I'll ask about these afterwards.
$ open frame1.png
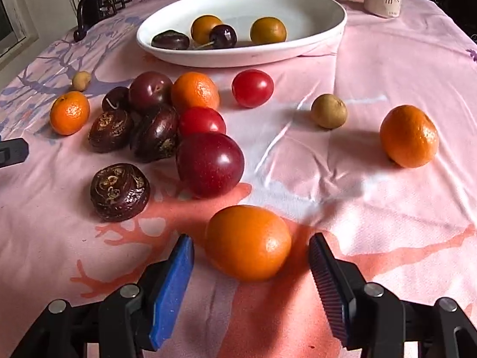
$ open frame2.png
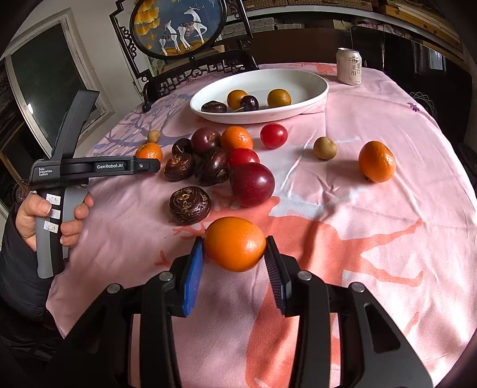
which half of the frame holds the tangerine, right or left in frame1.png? left
